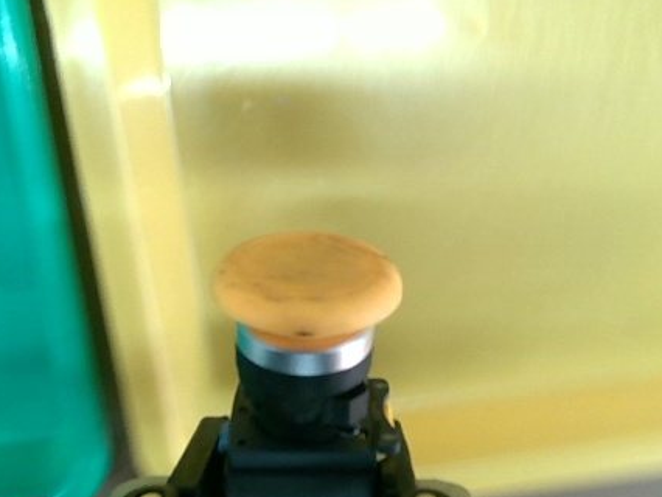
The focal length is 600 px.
(1) Range to the point at (244, 482)?
A) 12.9 centimetres
B) 23.0 centimetres
Solution: A)
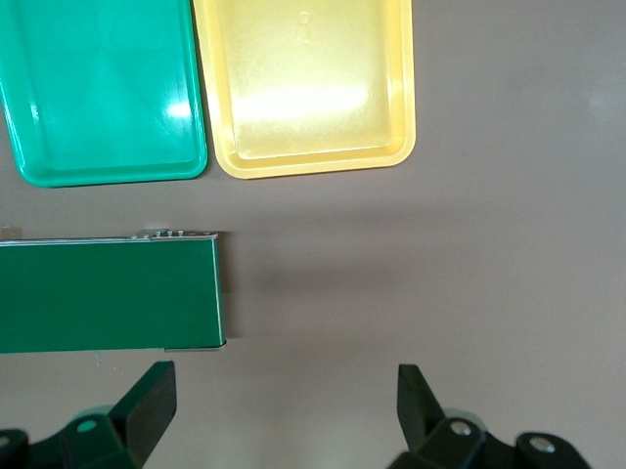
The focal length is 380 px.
(2) Range to the point at (559, 115)?
A) 52.2 centimetres
B) 32.5 centimetres
Solution: A)
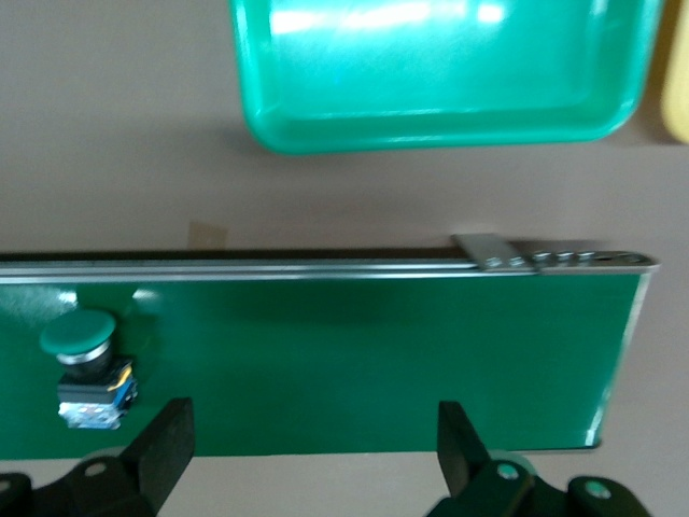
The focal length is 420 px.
(3) Range to the point at (588, 51)?
A) 27.2 centimetres
B) 8.2 centimetres
C) 14.9 centimetres
D) 4.5 centimetres
Solution: A)
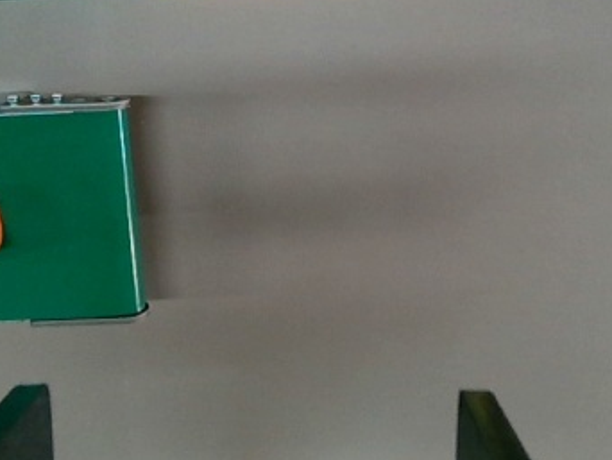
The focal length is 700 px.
(4) Range to the point at (503, 29)?
A) 50.3 centimetres
B) 91.4 centimetres
Solution: A)
